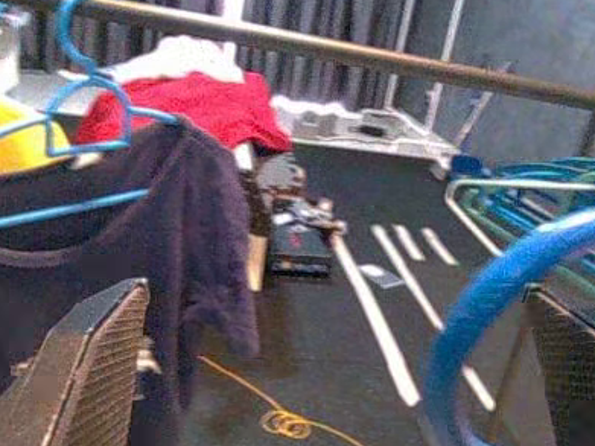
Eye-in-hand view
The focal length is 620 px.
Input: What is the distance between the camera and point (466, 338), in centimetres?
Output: 11.7 cm
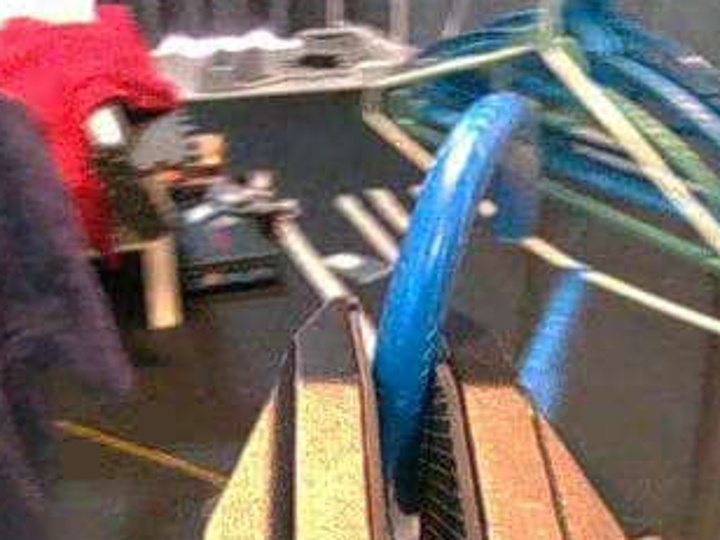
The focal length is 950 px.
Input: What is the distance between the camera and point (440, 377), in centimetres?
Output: 9.0 cm
